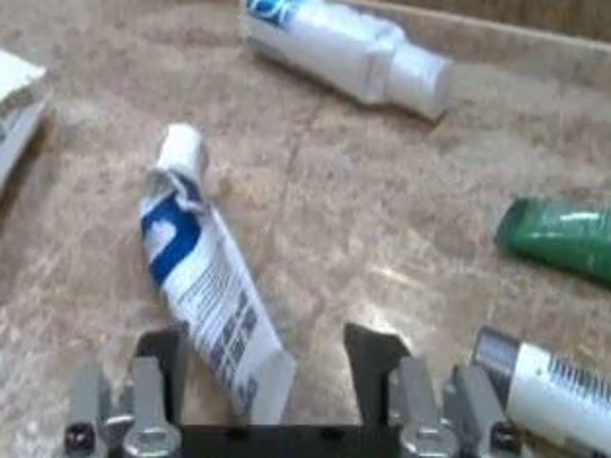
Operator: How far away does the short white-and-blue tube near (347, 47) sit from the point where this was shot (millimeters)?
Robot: 344mm
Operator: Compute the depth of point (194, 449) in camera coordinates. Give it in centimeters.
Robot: 13.9cm
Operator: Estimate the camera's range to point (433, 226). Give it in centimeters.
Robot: 29.8cm
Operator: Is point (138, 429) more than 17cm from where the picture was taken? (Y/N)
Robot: N
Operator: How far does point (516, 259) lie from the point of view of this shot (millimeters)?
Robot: 284mm
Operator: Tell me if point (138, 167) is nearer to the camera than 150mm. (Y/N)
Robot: N
